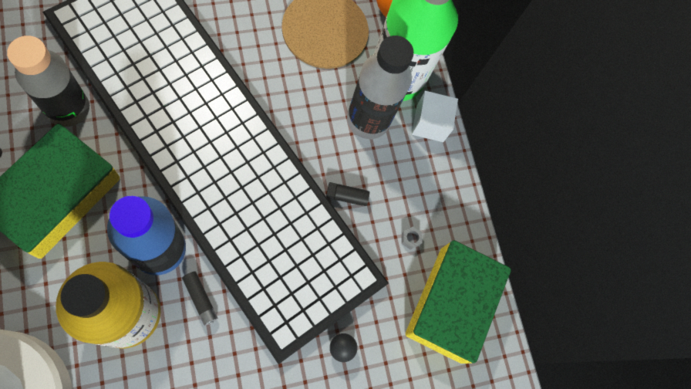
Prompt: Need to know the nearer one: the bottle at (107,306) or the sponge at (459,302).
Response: the bottle

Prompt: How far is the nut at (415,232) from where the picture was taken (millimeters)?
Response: around 602 mm

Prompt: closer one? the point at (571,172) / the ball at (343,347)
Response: the ball at (343,347)

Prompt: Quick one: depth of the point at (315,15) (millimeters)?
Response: around 663 mm

